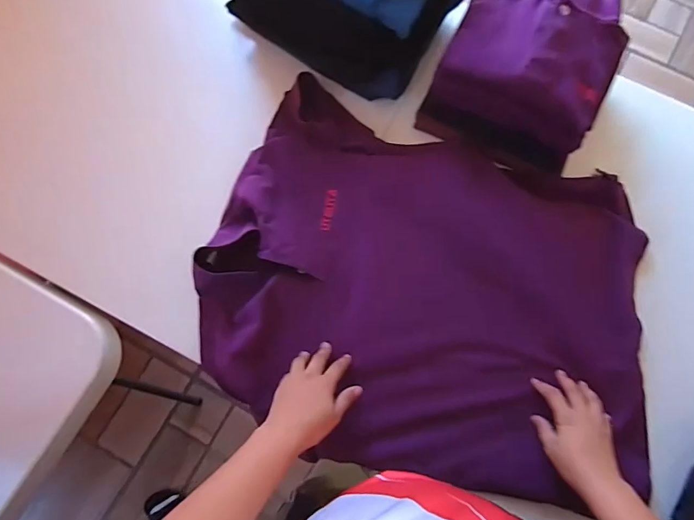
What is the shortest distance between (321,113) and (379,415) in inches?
18.75

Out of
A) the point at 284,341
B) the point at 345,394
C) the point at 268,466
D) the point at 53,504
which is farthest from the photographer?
the point at 53,504

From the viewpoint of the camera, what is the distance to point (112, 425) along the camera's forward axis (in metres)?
1.273

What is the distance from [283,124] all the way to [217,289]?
11.27 inches

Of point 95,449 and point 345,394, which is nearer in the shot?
point 345,394

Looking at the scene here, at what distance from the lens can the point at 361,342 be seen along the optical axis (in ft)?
2.065

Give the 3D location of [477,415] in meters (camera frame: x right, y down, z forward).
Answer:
(0.189, 0.225, 0.587)

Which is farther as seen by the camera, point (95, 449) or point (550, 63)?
point (95, 449)

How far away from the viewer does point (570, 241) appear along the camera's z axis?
0.618 meters

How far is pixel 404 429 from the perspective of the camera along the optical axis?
0.602 metres

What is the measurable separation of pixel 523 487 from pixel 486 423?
3.65 inches

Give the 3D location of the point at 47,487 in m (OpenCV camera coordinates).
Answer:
(-0.810, 0.622, 1.192)

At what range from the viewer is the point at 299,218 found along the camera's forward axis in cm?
65.0

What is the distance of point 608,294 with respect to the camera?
0.598m

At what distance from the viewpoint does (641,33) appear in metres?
1.546

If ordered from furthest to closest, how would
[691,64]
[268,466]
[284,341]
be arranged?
[691,64], [284,341], [268,466]

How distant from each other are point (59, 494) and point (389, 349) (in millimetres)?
1169

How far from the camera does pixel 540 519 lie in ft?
1.664

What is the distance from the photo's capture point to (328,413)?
49.7 centimetres

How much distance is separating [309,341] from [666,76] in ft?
5.711

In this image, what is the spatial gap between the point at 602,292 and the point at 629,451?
0.724ft

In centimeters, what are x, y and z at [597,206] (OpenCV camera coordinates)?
(38.0, -8.0, 62.2)
